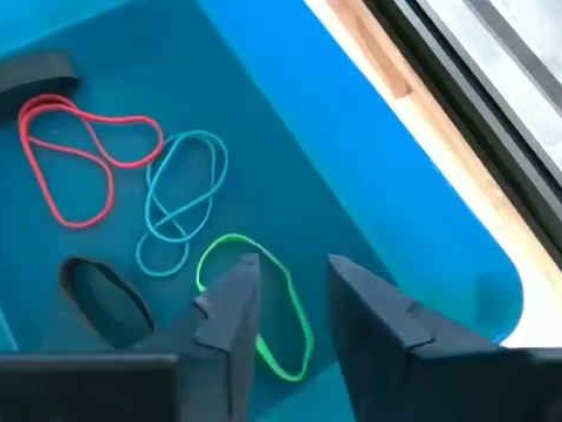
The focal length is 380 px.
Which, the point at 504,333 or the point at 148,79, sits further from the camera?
the point at 148,79

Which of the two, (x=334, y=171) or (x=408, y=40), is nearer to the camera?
(x=334, y=171)

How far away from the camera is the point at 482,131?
0.22 meters

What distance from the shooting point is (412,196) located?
0.514 feet

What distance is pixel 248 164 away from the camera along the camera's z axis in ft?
0.66

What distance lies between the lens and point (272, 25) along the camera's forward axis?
178 mm

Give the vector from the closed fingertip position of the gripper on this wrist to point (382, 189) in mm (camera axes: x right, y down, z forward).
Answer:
(39, -27, 61)

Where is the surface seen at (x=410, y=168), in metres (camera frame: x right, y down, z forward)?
(0.050, -0.017, 0.151)

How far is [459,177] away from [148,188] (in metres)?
0.17

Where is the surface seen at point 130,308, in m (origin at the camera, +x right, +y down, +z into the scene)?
(-0.068, 0.044, 0.169)

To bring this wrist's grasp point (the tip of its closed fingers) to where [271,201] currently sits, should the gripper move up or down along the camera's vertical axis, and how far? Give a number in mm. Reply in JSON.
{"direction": "up", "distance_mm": 23}

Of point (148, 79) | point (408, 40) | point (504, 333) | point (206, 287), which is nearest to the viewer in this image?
point (504, 333)

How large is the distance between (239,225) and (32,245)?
0.10 metres

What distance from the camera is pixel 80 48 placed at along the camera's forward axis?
0.21 meters

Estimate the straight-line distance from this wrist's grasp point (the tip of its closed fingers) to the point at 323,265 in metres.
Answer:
0.08

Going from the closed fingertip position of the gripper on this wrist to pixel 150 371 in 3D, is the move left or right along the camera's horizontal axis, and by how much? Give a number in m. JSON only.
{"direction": "left", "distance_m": 0.017}

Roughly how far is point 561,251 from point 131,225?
22.4 centimetres

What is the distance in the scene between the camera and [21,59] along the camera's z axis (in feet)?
0.60

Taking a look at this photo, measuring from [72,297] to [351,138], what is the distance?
14.3 centimetres

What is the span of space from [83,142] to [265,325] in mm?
131

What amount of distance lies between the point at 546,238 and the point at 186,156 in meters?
0.20

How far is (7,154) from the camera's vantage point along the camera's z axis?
0.19 meters

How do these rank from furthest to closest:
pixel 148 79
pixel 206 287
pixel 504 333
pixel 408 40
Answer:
pixel 408 40, pixel 148 79, pixel 206 287, pixel 504 333

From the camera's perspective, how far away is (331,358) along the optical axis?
0.18 m

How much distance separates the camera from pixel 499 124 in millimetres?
216

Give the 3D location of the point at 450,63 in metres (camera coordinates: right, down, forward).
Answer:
(0.097, -0.085, 0.224)

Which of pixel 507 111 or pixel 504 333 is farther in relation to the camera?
pixel 507 111
